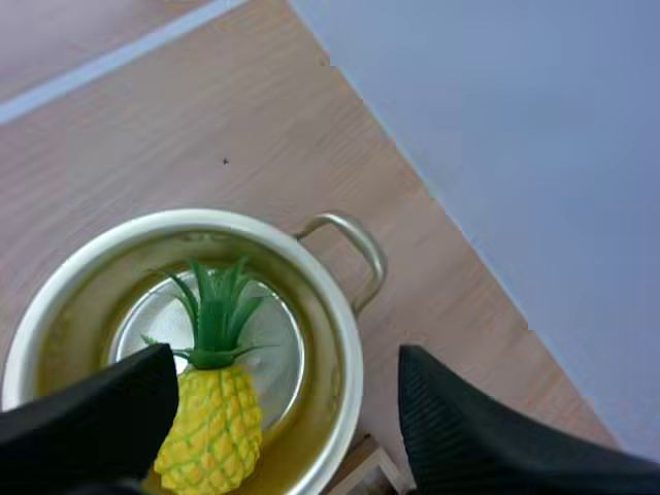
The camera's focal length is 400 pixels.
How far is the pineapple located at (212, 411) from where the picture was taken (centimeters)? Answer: 19 centimeters
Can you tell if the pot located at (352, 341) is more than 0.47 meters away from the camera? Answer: no
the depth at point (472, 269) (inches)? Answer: 12 inches
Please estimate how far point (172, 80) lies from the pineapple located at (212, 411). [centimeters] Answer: 23 centimeters
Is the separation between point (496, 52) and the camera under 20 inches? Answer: yes
